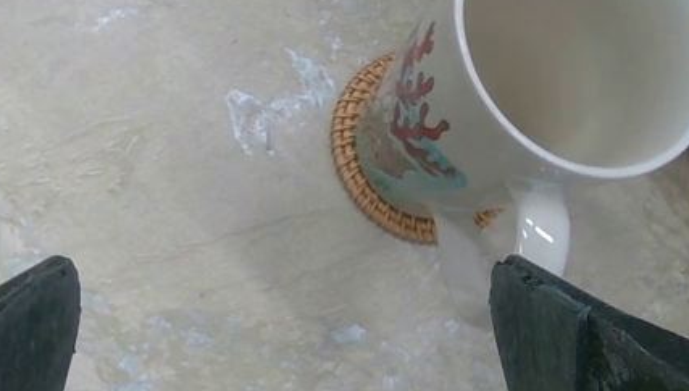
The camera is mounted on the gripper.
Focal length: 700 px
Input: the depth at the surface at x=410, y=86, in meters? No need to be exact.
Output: 0.25
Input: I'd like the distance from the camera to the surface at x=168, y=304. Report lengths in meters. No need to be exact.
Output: 0.31
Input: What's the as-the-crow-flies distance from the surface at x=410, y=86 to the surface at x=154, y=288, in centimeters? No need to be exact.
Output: 15
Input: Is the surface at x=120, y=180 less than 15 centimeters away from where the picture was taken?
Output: no
